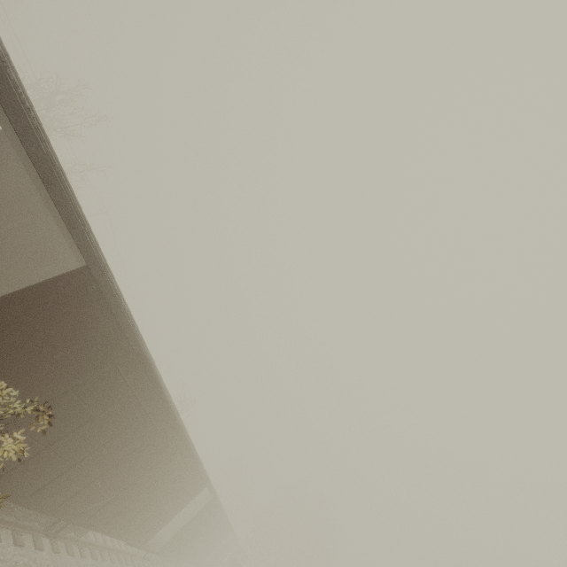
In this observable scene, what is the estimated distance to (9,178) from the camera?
602cm

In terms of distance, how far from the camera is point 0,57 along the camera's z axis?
311 cm

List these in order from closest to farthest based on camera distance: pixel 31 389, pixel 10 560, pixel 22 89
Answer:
pixel 22 89
pixel 31 389
pixel 10 560

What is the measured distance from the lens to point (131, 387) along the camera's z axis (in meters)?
7.01

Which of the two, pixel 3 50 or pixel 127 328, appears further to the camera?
pixel 127 328

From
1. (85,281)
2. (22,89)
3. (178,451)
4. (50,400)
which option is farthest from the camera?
(178,451)

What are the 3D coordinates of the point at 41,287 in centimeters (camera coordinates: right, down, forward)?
(-378, 6, 443)

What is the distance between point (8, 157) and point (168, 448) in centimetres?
956

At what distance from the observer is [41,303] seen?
4.55 metres

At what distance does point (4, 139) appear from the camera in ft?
18.6

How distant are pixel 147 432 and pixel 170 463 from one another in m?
3.16

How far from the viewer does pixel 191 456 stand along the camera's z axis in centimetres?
1161

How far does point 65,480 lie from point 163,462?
12.0ft

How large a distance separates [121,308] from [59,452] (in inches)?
159

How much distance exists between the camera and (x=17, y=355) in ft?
15.5

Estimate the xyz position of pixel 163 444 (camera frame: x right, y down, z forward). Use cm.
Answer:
(-407, 545, 961)

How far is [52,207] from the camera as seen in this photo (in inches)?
258

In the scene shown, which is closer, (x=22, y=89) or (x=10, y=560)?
(x=22, y=89)

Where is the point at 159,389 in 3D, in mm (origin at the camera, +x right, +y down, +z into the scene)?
(-3416, 2906, 7781)

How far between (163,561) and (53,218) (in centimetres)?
2353

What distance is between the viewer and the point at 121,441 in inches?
313

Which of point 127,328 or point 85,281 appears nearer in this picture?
point 85,281

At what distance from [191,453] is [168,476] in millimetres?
1158
